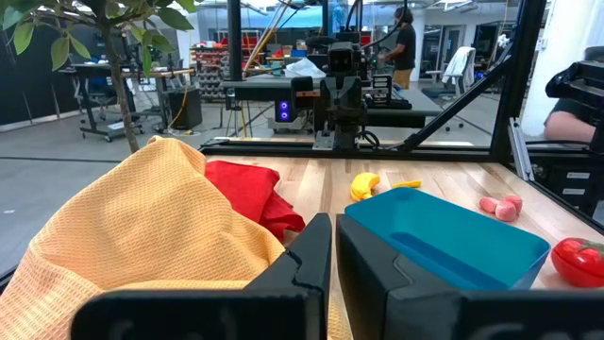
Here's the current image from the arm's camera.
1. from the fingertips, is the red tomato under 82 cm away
yes
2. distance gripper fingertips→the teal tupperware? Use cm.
31.3
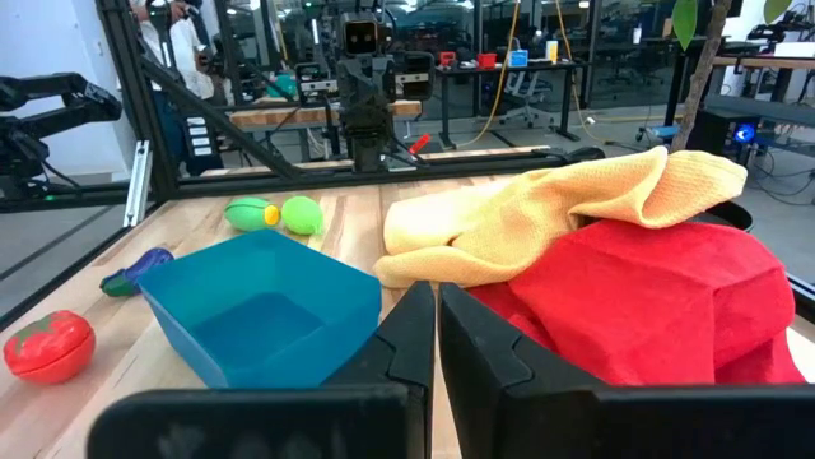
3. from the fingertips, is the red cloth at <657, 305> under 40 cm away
yes
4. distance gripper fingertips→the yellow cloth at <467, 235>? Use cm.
30.9
